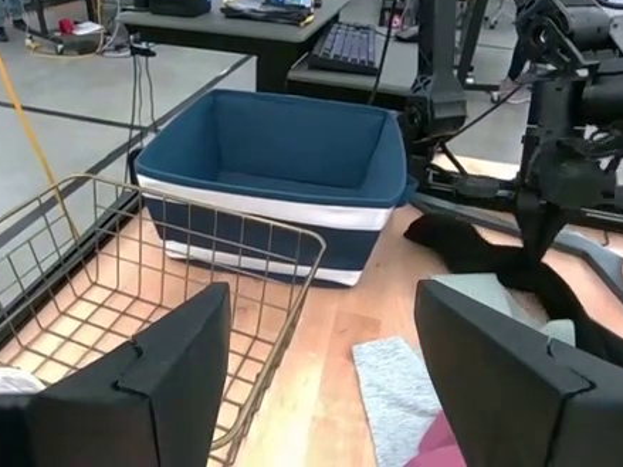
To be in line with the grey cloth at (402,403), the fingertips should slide 9.9 centimetres to the right.
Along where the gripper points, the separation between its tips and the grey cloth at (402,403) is 22.7 centimetres.
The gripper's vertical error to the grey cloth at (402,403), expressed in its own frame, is 23.8 centimetres down.
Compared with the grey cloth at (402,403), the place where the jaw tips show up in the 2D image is higher.
